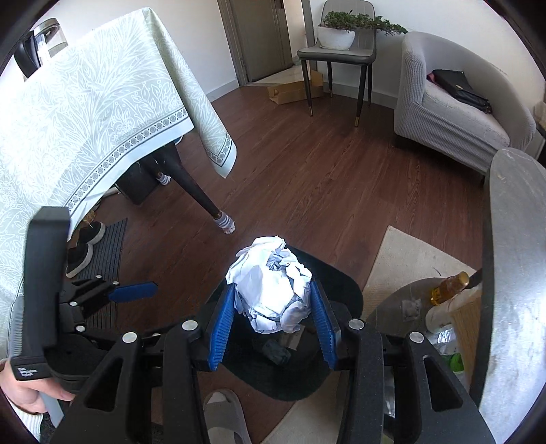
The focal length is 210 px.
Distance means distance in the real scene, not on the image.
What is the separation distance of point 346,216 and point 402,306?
1.283 feet

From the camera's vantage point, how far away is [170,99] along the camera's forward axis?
0.913ft

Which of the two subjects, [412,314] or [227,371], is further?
[227,371]

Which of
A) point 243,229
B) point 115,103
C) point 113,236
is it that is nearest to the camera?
point 115,103

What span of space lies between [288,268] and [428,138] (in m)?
0.99

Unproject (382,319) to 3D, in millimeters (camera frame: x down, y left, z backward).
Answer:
(194, -240, -385)

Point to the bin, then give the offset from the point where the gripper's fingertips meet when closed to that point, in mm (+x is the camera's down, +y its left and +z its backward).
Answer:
[341, 283], offset (52, -113, -197)

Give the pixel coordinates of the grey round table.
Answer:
[512, 273]

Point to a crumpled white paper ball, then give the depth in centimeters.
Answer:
[273, 287], 10.5 centimeters

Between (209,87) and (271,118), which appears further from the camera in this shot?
(209,87)

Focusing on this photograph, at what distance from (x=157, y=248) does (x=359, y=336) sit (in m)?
0.85

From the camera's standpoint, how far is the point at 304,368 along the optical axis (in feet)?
1.50

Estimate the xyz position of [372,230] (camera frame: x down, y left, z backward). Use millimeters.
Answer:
(0, -342, -658)

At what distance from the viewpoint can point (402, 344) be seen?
63mm

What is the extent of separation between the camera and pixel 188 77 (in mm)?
285

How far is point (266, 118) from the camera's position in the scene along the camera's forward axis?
3.965ft

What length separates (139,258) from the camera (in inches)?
29.18

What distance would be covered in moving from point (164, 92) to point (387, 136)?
1.11 metres

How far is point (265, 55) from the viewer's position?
168.4 centimetres

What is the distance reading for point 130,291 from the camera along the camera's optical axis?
17.5cm
